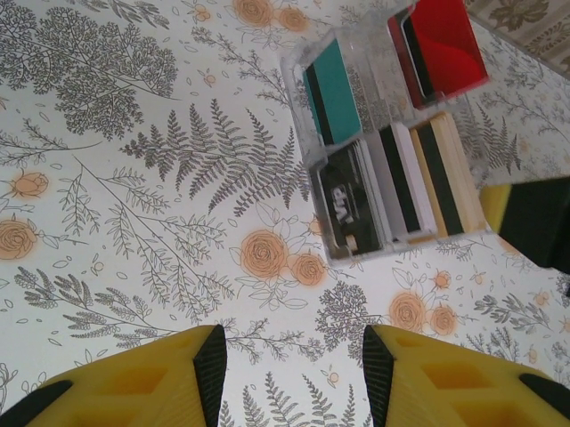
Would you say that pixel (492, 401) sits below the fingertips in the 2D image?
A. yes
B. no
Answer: A. yes
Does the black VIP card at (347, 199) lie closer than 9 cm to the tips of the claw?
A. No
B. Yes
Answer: A. No
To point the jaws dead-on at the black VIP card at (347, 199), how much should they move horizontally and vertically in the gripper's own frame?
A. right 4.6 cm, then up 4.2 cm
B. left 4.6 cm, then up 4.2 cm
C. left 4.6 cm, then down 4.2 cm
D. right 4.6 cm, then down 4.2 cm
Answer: D. right 4.6 cm, then down 4.2 cm
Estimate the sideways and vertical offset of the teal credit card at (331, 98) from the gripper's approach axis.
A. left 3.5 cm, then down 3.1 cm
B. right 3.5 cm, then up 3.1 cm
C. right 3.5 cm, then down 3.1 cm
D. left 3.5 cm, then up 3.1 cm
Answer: B. right 3.5 cm, then up 3.1 cm
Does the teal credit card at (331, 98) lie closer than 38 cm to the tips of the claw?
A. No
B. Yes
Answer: B. Yes
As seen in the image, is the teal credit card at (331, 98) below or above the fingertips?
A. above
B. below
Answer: A. above
